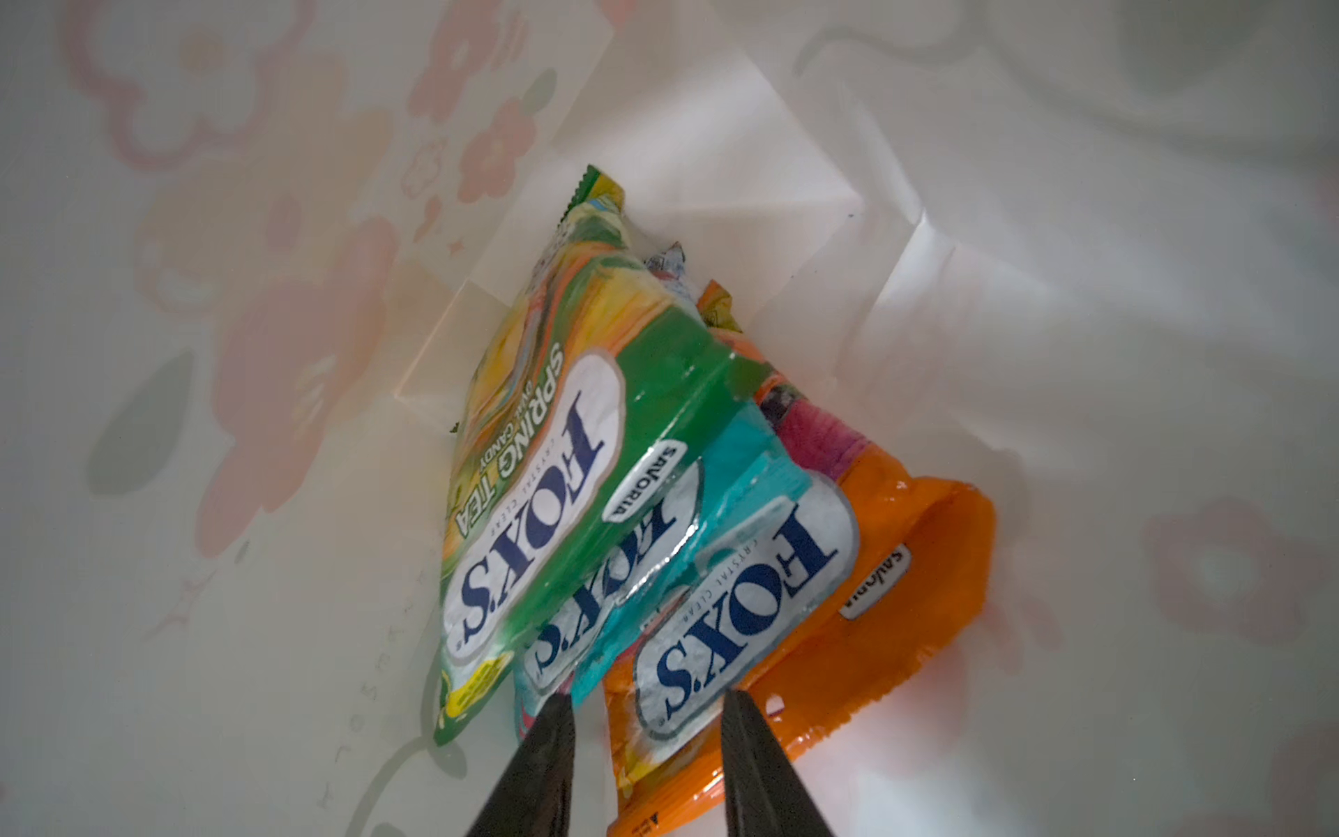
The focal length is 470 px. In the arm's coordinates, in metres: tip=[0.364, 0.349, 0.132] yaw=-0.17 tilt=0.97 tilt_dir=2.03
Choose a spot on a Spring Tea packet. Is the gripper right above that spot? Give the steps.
Spring Tea packet: pixel (607, 388)
Spot straight below the gripper: (760, 680)
Gap right in the picture: about -0.012 m
Gap up in the picture: about 0.070 m
Picture right, in the arm's axes = (cos(yaw), sin(yaw)) = (cos(-0.17), sin(-0.17)) = (0.986, -0.169)
Picture up, in the arm's axes = (-sin(yaw), cos(yaw)) = (0.169, 0.986)
Move = gap right * picture right + gap up * picture up = -0.012 * (0.986, -0.169) + 0.070 * (0.169, 0.986) = (0.000, 0.071) m
Goal = tip + move = (0.364, 0.349) + (0.000, 0.071) = (0.364, 0.420) m
Distance to move = sqrt(0.000^2 + 0.071^2) = 0.071 m
Lined up (within 0.02 m)? 0.071 >= 0.02, so no
